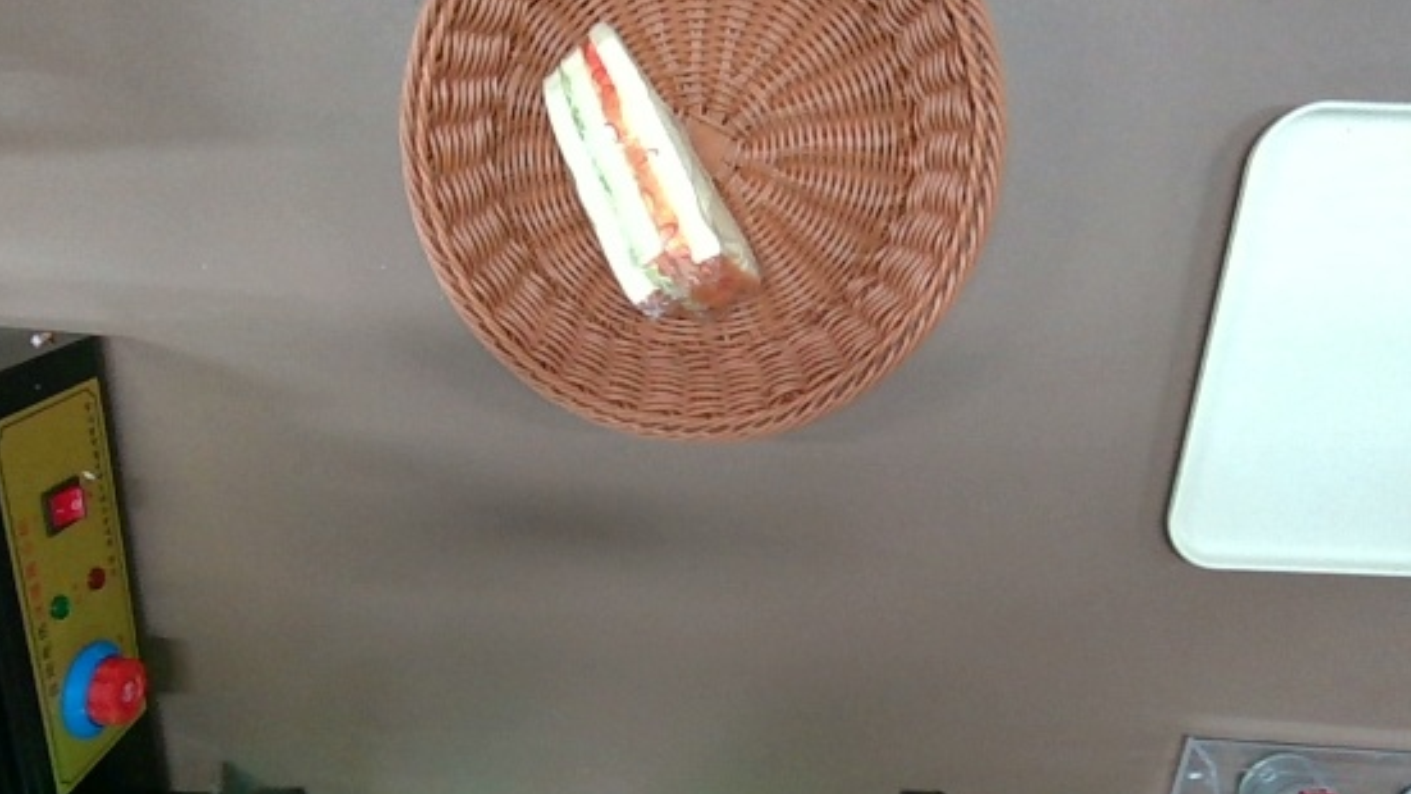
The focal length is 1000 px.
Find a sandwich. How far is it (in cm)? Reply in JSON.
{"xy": [641, 180], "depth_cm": 44.8}
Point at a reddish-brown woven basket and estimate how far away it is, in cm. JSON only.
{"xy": [859, 244], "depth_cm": 54.0}
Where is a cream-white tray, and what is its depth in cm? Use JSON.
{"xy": [1368, 349], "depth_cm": 56.0}
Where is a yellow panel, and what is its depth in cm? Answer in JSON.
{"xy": [65, 603], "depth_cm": 56.3}
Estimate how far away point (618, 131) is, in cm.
46.1
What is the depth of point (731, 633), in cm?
64.5
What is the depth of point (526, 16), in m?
0.51
